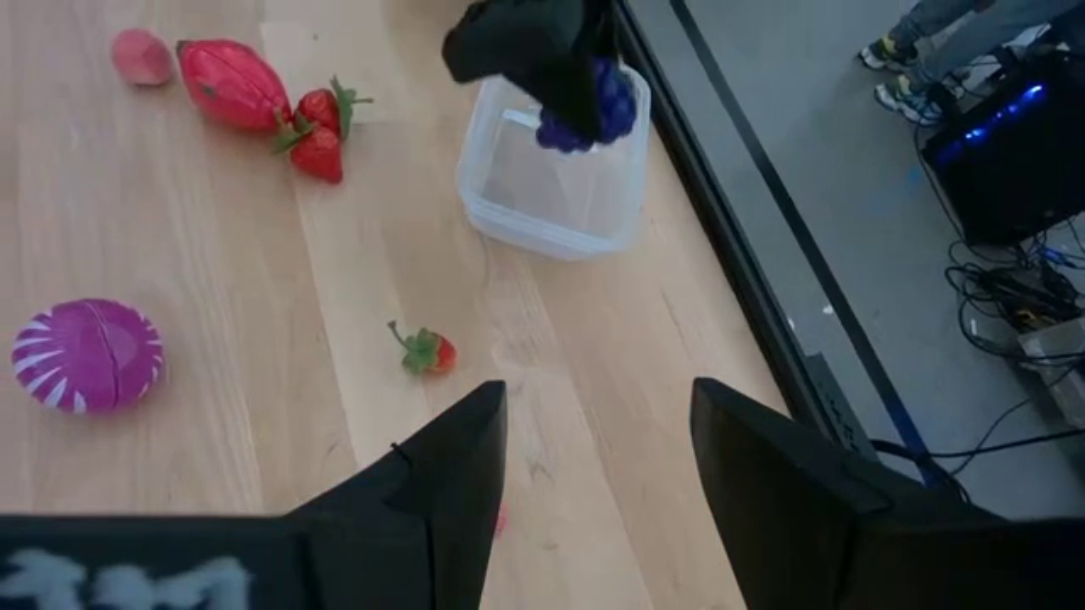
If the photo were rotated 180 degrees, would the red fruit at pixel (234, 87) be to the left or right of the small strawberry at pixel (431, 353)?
right

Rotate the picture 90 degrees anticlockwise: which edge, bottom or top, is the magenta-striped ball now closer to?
bottom

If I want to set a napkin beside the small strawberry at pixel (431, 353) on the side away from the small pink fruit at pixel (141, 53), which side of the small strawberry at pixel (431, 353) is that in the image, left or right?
right

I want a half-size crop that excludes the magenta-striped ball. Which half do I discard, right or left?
left

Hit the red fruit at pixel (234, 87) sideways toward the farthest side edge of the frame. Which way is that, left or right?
right

